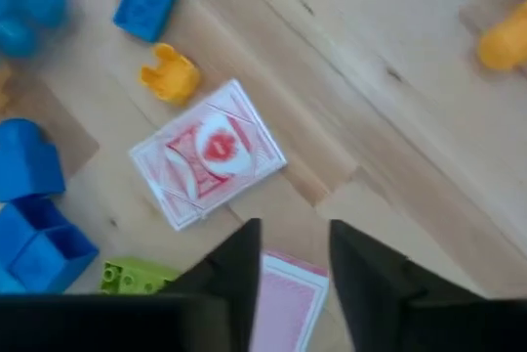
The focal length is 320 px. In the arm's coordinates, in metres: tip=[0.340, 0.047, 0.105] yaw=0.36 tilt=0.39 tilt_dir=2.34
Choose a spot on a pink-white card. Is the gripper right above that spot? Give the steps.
Pink-white card: pixel (211, 154)
Going straight down, the gripper lands at: (308, 203)
Offset right in the image ≈ -0.064 m
Offset up in the image ≈ 0.034 m
Image right, in the arm's axes = (cos(yaw), sin(yaw)) = (cos(0.36), sin(0.36)) = (0.936, 0.352)
Image up, in the arm's axes = (-sin(yaw), cos(yaw)) = (-0.352, 0.936)
Move = offset right × image right + offset up × image up = -0.064 × (0.936, 0.352) + 0.034 × (-0.352, 0.936) = (-0.072, 0.009) m
New position = tip + move = (0.340, 0.047) + (-0.072, 0.009) = (0.268, 0.056) m
Length of the move = √((-0.072)² + 0.009²) = 0.073 m
Lined up (within 0.02 m)? 0.073 ≥ 0.02, so no
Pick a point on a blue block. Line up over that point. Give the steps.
Blue block: pixel (22, 161)
Going straight down, the gripper lands at: (308, 203)
Offset right in the image ≈ -0.198 m
Offset up in the image ≈ 0.028 m
Image right, in the arm's axes = (cos(yaw), sin(yaw)) = (cos(0.36), sin(0.36)) = (0.936, 0.352)
Image up, in the arm's axes = (-sin(yaw), cos(yaw)) = (-0.352, 0.936)
Move = offset right × image right + offset up × image up = -0.198 × (0.936, 0.352) + 0.028 × (-0.352, 0.936) = (-0.195, -0.043) m
New position = tip + move = (0.340, 0.047) + (-0.195, -0.043) = (0.145, 0.004) m
Length of the move = √((-0.195)² + (-0.043)²) = 0.200 m
Lined up already (within 0.02 m)? 0.200 ≥ 0.02, so no
